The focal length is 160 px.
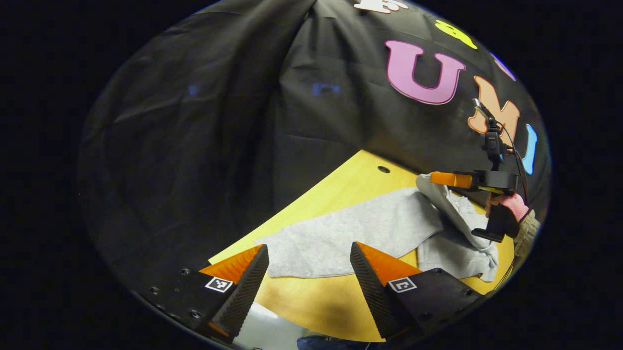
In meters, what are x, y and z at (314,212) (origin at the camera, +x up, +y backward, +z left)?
(-0.092, -0.338, -0.005)

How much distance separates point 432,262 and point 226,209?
68.4 cm

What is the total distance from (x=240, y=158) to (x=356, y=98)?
1.715 feet

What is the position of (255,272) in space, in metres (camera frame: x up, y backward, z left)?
(-0.083, -0.095, 0.043)

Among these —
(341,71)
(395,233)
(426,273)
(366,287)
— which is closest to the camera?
(426,273)

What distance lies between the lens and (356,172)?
545 millimetres

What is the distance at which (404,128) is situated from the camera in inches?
21.60

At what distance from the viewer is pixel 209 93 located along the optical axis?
12.26 inches

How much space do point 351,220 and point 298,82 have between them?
58.1 centimetres

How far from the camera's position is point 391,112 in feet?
1.781

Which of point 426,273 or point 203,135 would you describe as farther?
point 203,135

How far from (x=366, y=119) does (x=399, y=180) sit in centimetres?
31.5

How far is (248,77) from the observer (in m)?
0.394

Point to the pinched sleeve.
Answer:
(454, 211)

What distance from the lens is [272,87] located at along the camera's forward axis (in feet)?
1.675

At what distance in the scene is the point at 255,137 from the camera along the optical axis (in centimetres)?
56.1

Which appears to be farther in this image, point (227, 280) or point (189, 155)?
point (189, 155)

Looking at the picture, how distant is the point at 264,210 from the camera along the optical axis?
0.802 metres
